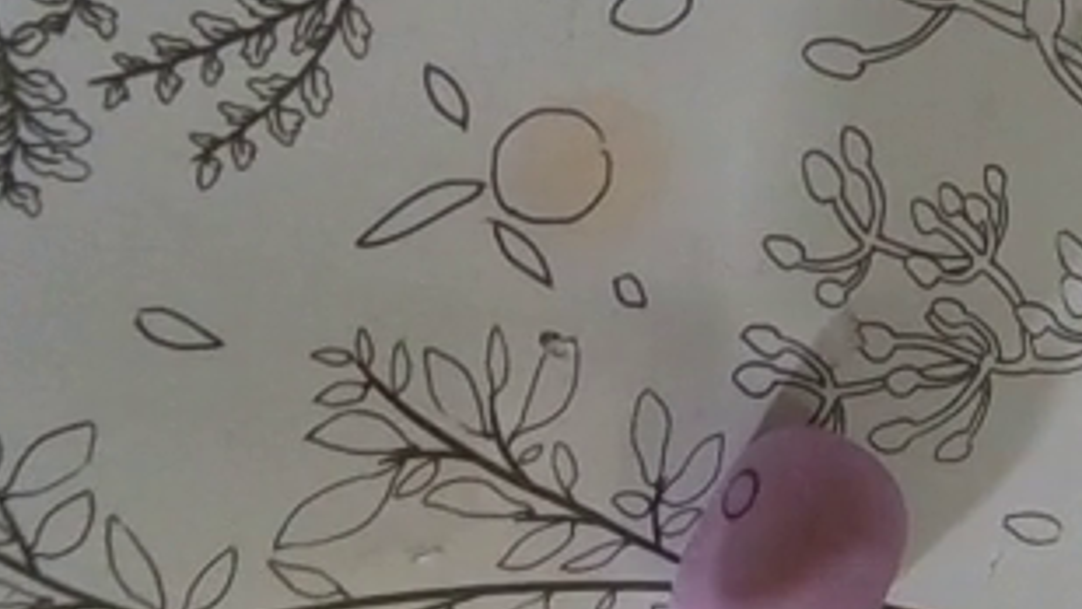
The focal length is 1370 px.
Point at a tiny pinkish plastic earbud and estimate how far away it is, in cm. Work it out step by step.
Location: (789, 565)
Edges: (684, 554), (881, 603)
Span in pixels = √((881 − 684)² + (603 − 554)²) = 203 px
True span ≈ 1.6 cm
Depth = focal length × true span ÷ span in pixels = 1370 × 1.6 ÷ 203 = 10.8 cm
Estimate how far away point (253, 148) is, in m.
0.091
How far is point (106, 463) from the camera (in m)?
0.092
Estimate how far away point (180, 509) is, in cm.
9.4
